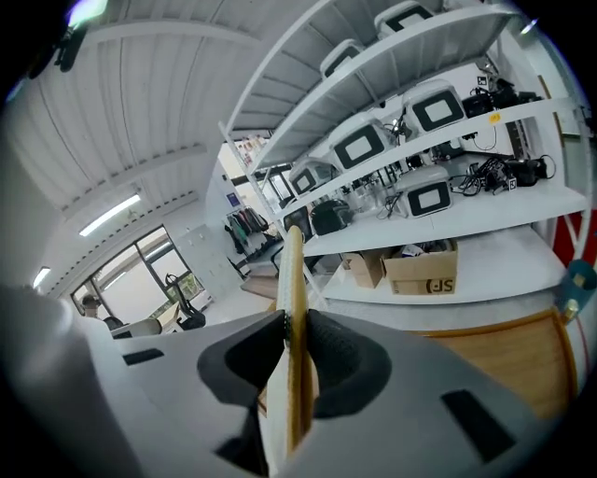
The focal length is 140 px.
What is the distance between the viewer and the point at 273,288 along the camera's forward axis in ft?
6.974

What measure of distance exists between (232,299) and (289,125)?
10.380ft

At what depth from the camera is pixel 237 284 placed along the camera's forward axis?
3.478 metres

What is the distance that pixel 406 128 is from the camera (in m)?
0.487

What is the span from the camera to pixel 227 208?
3.957 m

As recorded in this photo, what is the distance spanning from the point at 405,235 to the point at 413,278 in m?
0.284

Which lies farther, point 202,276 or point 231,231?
point 231,231

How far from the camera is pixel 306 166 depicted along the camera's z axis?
3.079ft

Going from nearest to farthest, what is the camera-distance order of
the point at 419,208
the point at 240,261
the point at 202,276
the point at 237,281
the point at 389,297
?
the point at 419,208 → the point at 389,297 → the point at 202,276 → the point at 237,281 → the point at 240,261

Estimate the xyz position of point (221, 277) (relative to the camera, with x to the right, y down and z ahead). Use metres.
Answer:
(-1.900, 0.888, 3.266)

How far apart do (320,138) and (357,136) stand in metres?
0.667

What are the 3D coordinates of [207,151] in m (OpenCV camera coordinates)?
(-1.631, -1.658, 2.066)

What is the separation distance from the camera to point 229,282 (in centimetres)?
336.7

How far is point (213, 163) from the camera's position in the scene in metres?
2.411

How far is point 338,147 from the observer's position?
0.647 m

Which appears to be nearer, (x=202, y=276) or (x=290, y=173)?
(x=290, y=173)

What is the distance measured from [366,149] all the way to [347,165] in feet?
0.417

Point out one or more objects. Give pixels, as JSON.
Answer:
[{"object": "slipper", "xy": [295, 280]}]
